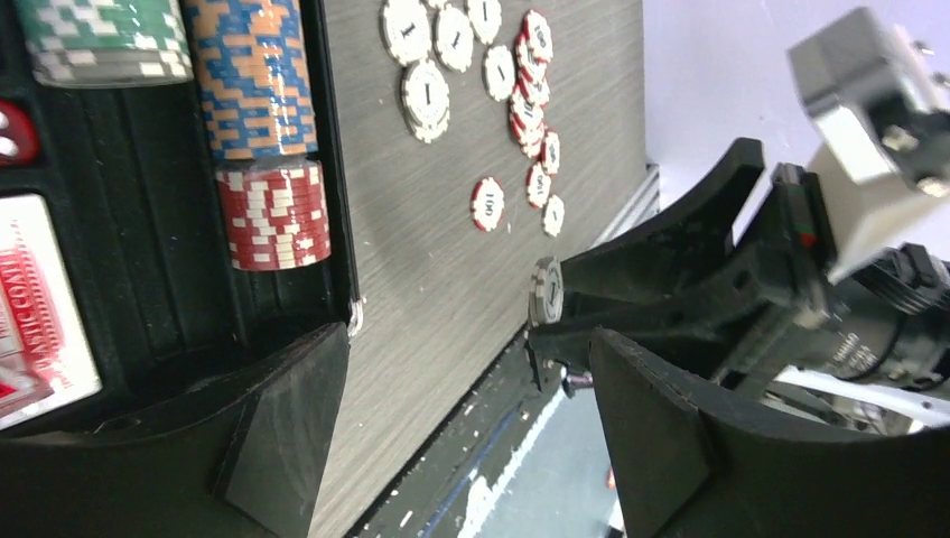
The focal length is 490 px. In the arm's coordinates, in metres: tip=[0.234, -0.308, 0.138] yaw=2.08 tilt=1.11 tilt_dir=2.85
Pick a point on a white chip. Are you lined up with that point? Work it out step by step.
White chip: at (453, 28)
Where the gripper would land if lowered vertically: (257, 282)
Gap right in the image ~ 0.149 m
Gap up in the image ~ 0.137 m
Image right, in the arm's axes = (cos(yaw), sin(yaw)) = (cos(2.08), sin(2.08)) = (-0.487, 0.873)
Image up, in the arm's axes = (-sin(yaw), cos(yaw)) = (-0.873, -0.487)
Move = gap right * image right + gap up * image up = 0.149 * (-0.487, 0.873) + 0.137 * (-0.873, -0.487) = (-0.192, 0.063) m
Goal = tip + move = (0.234, -0.308) + (-0.192, 0.063) = (0.042, -0.245) m
Distance to move = sqrt((-0.192)**2 + 0.063**2) = 0.202 m
Lined up (within 0.02 m)? 0.202 >= 0.02, so no
